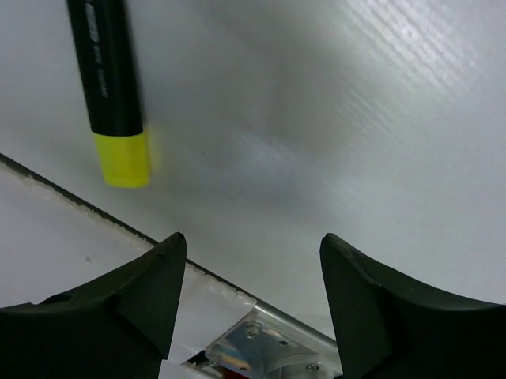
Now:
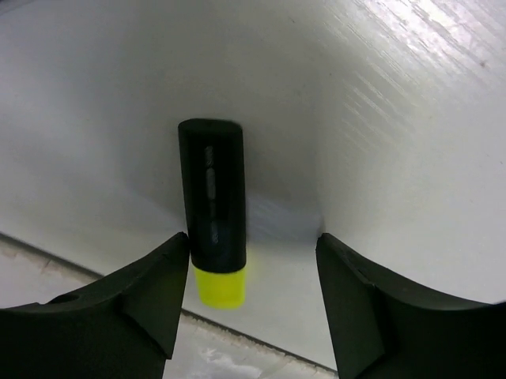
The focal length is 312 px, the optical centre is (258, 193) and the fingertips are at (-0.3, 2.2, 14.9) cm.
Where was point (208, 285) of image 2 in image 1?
[108, 155]
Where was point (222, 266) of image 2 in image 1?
[119, 131]
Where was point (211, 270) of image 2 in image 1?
[108, 134]
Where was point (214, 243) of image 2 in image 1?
[105, 97]
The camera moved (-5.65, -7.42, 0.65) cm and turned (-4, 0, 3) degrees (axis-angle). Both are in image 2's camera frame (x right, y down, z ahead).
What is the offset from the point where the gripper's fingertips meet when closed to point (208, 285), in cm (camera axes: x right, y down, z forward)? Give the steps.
Match in image 1: (108, 155)
Lens distortion: small
With the camera's turn undone = (108, 155) rotated by (4, 0, -3) degrees = (104, 141)
Shift in y = 141 - 285 = -144 px
Pixels from centre = 141 - 193 = -52 px
Depth = (focal length × move down - pixels from centre × move ahead) / shift = (312 × (-7.42) - (-52) × 0.65) / (-144) = (-2315.04 - (-33.8)) / (-144) = -2281.24 / (-144) = 15.8 cm
Right of the camera = (x - centre x) × depth / focal length = (208 - 258) × 15.8 / 312 = -2.5 cm
Down from the camera = (y - centre y) × depth / focal length = (285 - 193) × 15.8 / 312 = 4.7 cm
Offset = (right, down, depth) - fingertips = (-2.5, 4.7, 15.8) - (-0.3, 2.2, 14.9) = (-2.2, 2.5, 0.9) cm
Would the fingertips close on that exact spot? no
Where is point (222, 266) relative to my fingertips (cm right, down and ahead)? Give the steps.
Match in image 1: (119, 131)
Lens distortion: small
With the camera's turn undone = (119, 131) rotated by (4, 0, -3) degrees = (113, 116)
Shift in y = 116 - 266 = -150 px
Pixels from centre = 116 - 193 = -77 px
Depth = (focal length × move down - pixels from centre × move ahead) / shift = (312 × (-7.42) - (-77) × 0.65) / (-150) = (-2315.04 - (-50.05)) / (-150) = -2264.99 / (-150) = 15.1 cm
Right of the camera = (x - centre x) × depth / focal length = (222 - 258) × 15.1 / 312 = -1.7 cm
Down from the camera = (y - centre y) × depth / focal length = (266 - 193) × 15.1 / 312 = 3.5 cm
Offset = (right, down, depth) - fingertips = (-1.7, 3.5, 15.1) - (-0.3, 2.2, 14.9) = (-1.4, 1.3, 0.2) cm
Would the fingertips close on that exact spot? maybe
